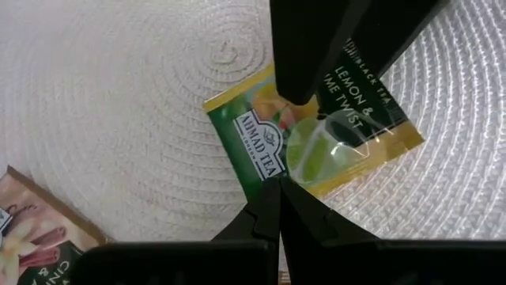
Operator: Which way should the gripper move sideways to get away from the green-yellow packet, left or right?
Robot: Left
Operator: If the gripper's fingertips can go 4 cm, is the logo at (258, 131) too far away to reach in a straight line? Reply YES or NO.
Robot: NO
